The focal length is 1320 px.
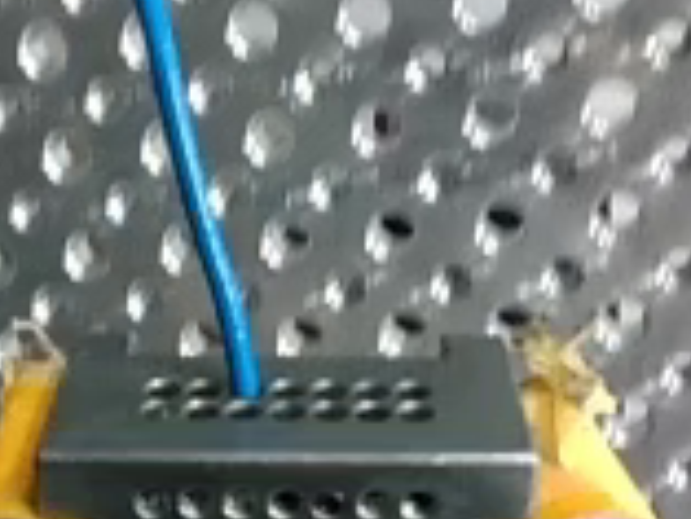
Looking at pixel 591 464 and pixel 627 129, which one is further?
pixel 627 129

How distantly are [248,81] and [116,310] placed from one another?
5.3 cm

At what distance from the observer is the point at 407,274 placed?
0.247 meters

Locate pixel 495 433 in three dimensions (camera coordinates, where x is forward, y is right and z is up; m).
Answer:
(0.111, 0.013, -0.015)

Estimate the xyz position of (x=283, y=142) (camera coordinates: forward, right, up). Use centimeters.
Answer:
(24.4, -1.1, 2.1)

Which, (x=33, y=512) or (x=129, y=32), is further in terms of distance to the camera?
(x=129, y=32)

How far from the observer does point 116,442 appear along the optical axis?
10.9 cm

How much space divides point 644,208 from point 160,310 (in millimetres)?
93

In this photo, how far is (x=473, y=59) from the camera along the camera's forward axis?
0.233 m

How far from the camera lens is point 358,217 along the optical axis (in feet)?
0.805

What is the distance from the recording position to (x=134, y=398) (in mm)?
116

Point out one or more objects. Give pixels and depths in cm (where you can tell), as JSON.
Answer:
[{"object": "blue cable", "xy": [165, 98]}, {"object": "connector", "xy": [279, 428], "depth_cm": 11.1}]

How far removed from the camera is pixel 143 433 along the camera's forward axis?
111 mm

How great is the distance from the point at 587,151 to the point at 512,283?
0.028m

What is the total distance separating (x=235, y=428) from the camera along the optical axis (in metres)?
0.111

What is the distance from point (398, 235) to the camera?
0.805 feet
